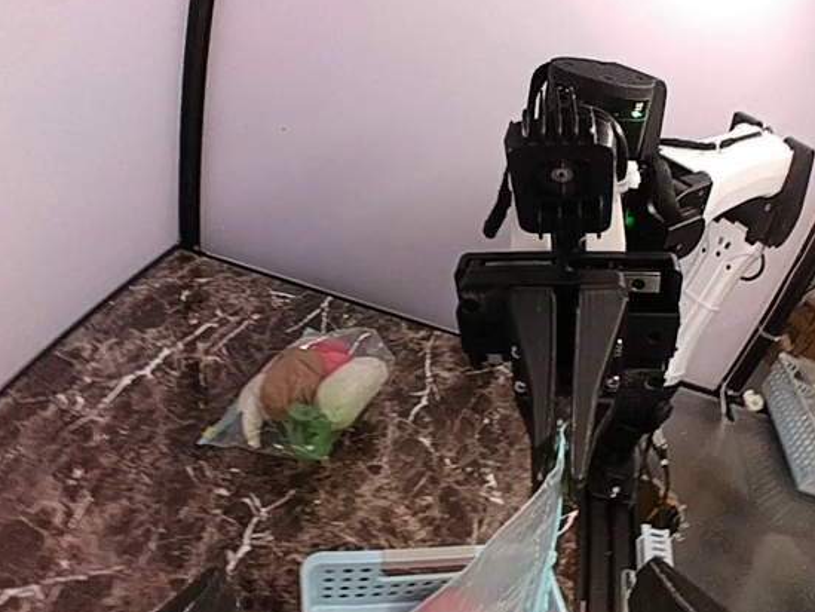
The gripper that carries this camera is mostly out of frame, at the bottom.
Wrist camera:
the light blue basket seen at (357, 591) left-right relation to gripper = Left
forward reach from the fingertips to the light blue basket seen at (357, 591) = 20.8 centimetres
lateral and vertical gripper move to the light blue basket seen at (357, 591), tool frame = Left by 6.3 centimetres, down by 28.2 centimetres
